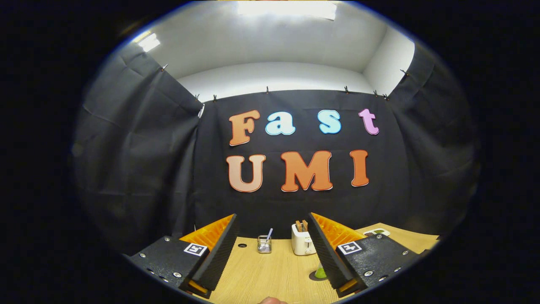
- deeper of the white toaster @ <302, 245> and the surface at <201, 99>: surface at <201, 99>
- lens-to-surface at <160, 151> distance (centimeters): 70.3
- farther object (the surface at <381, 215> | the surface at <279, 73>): surface at <279, 73>
